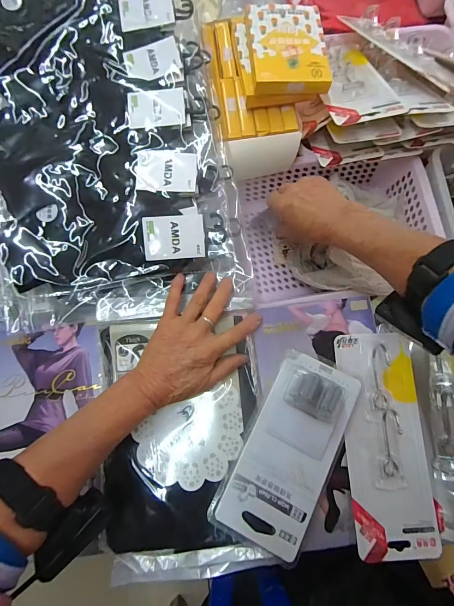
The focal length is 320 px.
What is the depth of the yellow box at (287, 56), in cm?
41.5
